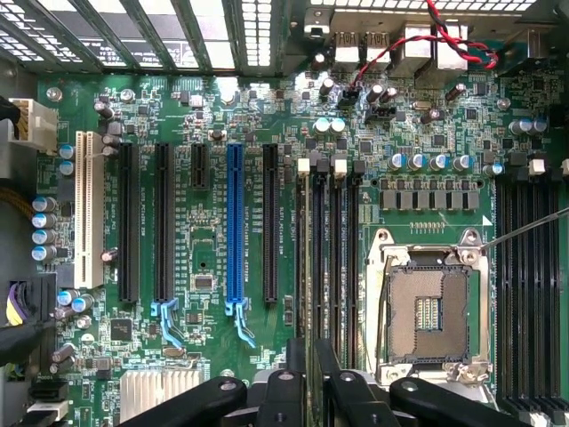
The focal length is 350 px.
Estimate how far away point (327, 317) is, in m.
0.208
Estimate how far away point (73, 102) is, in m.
0.204
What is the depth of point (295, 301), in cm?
20.9
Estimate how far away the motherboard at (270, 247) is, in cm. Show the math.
True size ≈ 25.4 cm
Endpoints: (35, 251), (467, 245)
Size in the image = sqrt((467 - 35)^2 + (251 - 245)^2) = 432 px
Depth = focal length * true size / size in the image = 350 * 25.4 / 432 = 20.6 cm
